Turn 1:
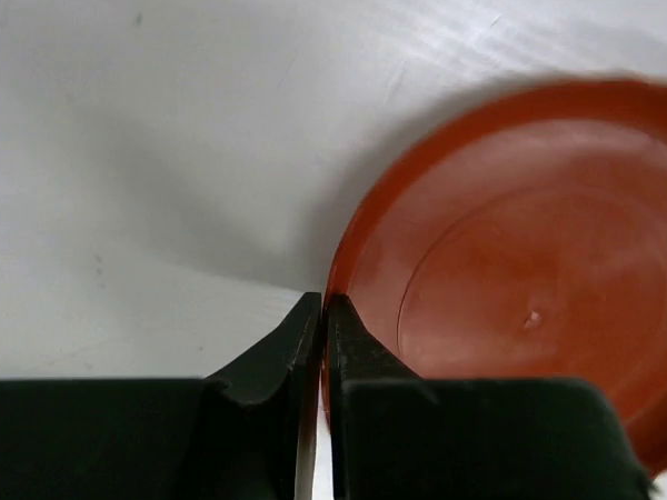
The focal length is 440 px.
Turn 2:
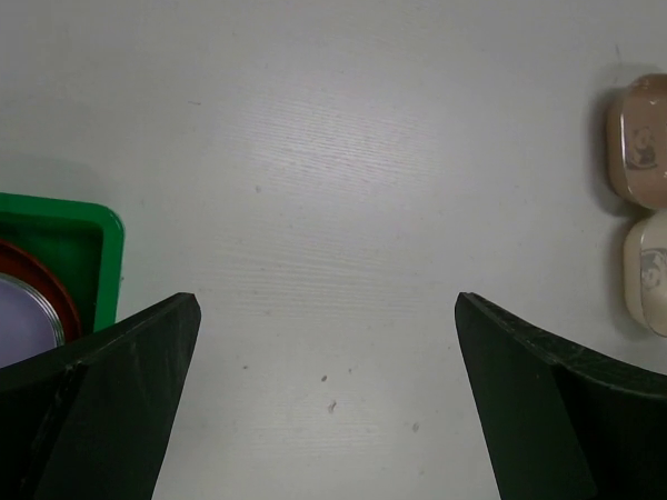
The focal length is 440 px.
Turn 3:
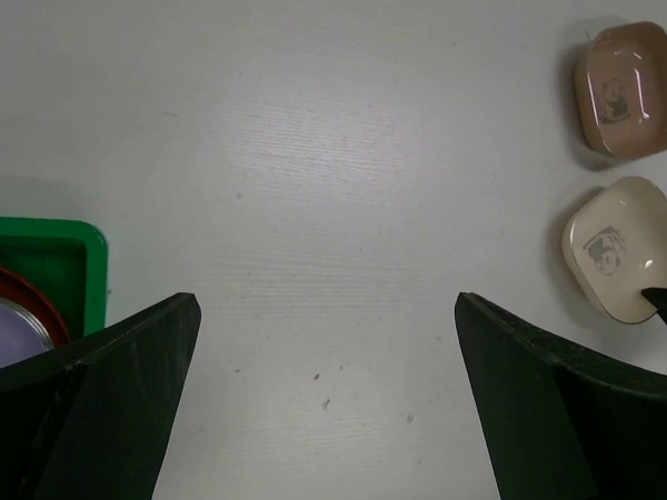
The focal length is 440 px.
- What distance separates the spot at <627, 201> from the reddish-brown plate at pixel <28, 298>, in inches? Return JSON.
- {"estimate_in": 23.5}
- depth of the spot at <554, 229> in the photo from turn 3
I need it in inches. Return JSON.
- {"estimate_in": 18.7}
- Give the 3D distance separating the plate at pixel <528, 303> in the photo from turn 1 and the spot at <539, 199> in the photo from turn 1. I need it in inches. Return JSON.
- {"estimate_in": 1.6}
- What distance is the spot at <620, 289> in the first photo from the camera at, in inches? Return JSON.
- {"estimate_in": 6.1}
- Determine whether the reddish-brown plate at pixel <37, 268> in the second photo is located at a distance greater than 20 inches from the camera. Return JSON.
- {"estimate": false}
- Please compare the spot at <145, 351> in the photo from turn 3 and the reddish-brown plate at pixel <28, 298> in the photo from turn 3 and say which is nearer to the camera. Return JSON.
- {"estimate": "spot at <145, 351> in the photo from turn 3"}
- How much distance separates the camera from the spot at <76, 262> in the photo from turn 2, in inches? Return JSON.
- {"estimate_in": 12.5}
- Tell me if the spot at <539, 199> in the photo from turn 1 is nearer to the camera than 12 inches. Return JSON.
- {"estimate": true}
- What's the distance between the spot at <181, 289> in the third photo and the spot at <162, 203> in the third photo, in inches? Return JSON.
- {"estimate_in": 2.8}
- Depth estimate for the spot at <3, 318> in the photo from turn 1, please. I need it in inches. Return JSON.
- {"estimate_in": 6.2}
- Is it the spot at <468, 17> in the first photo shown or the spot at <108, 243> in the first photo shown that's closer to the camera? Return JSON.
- {"estimate": "spot at <468, 17> in the first photo shown"}
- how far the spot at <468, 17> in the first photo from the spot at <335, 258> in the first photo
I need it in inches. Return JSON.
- {"estimate_in": 3.3}
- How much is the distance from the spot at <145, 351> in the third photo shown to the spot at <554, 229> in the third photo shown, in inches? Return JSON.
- {"estimate_in": 18.4}
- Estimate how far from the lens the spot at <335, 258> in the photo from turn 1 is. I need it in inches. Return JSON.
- {"estimate_in": 5.8}
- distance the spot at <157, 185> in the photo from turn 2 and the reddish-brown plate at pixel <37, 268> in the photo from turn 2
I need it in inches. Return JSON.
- {"estimate_in": 3.9}
